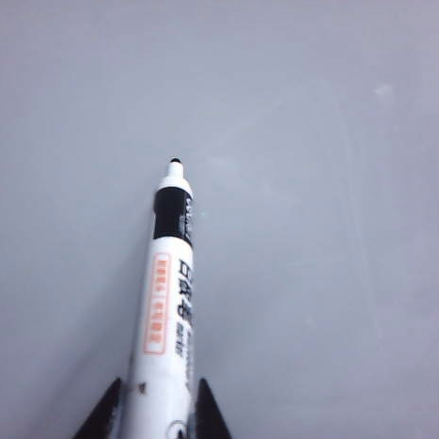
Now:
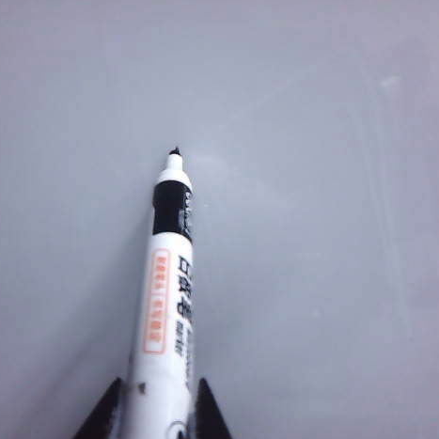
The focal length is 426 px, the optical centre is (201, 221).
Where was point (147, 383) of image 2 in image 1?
moved
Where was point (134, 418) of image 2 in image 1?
on the gripper
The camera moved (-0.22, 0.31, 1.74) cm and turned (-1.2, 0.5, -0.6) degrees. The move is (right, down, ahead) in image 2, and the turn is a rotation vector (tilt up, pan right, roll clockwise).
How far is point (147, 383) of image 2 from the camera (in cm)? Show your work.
Same point in image 1: it moved, so can't triangulate
Depth: about 8.8 cm
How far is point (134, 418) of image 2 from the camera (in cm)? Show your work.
Same point in image 1: it moves with the camera, so can't triangulate
Depth: about 8.2 cm
